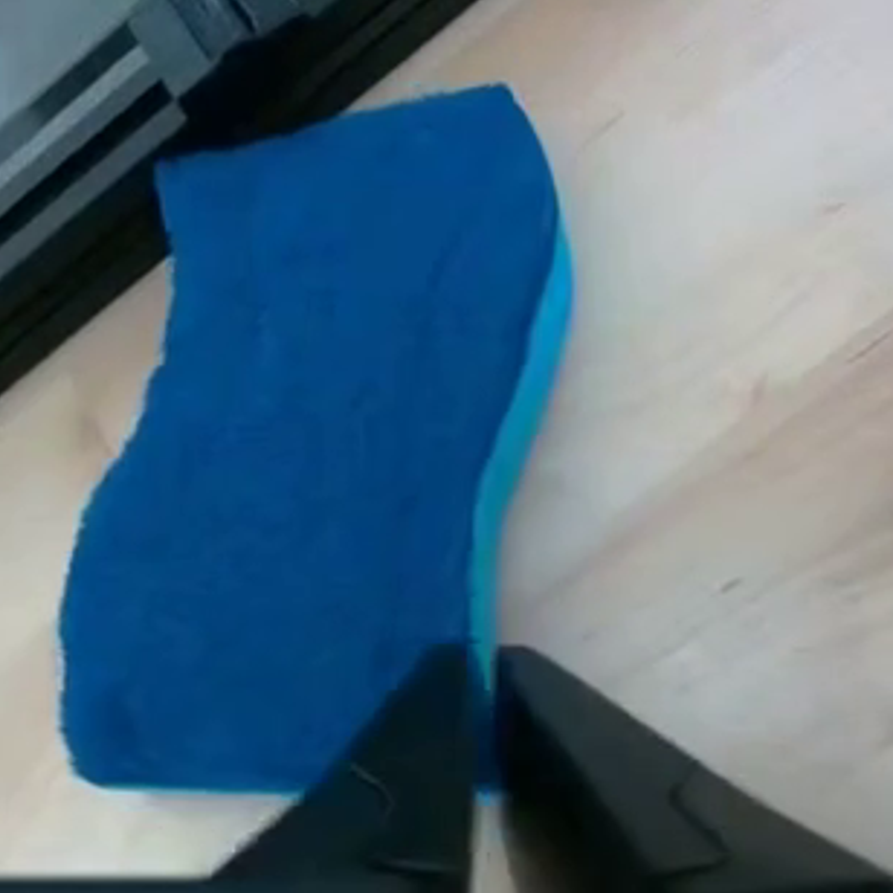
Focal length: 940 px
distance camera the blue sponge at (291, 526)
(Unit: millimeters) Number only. 131
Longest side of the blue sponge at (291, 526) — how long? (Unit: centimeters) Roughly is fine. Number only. 10
